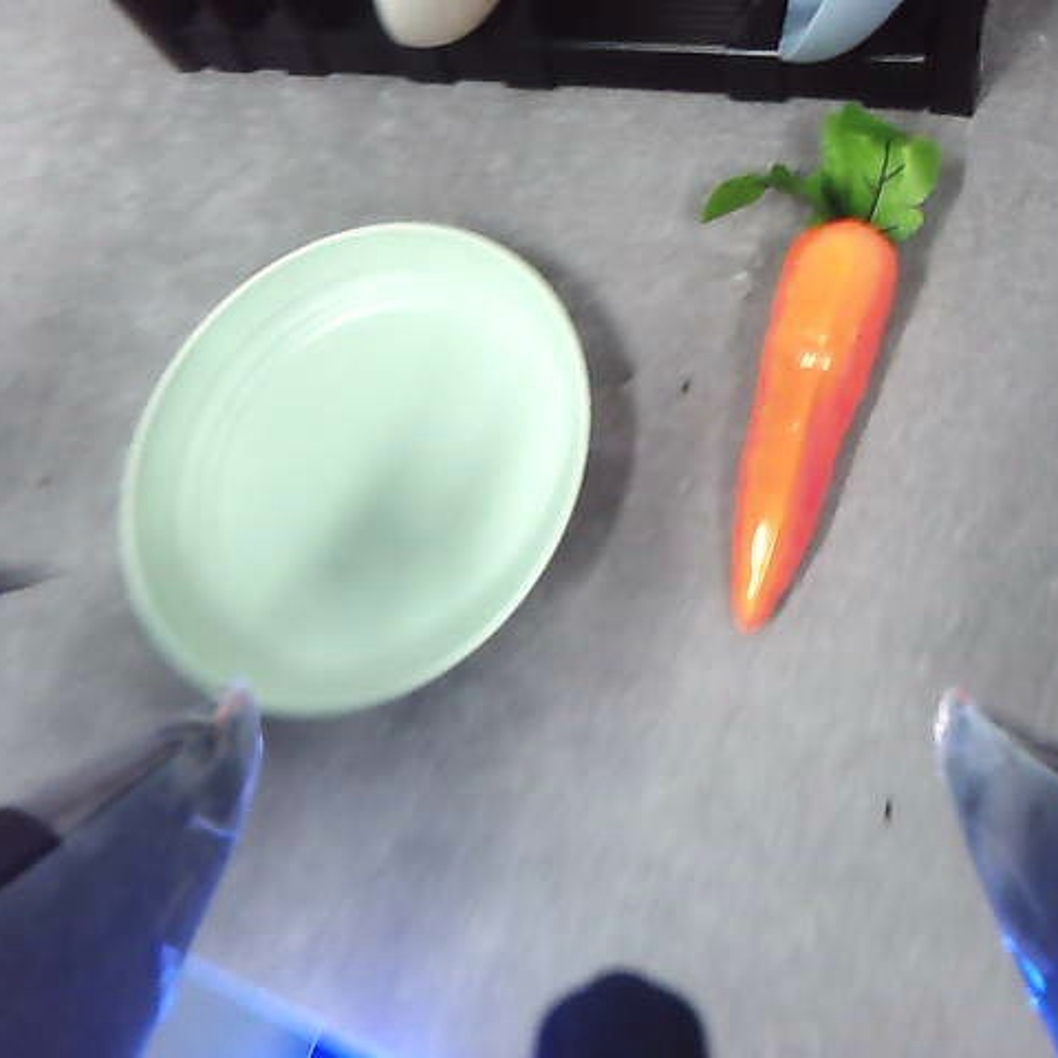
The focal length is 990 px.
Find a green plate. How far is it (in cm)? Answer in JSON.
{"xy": [360, 446], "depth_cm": 40.3}
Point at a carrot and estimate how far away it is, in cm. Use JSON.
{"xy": [876, 177], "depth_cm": 34.4}
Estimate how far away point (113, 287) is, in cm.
47.1
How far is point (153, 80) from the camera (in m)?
0.508
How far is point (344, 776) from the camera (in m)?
0.362
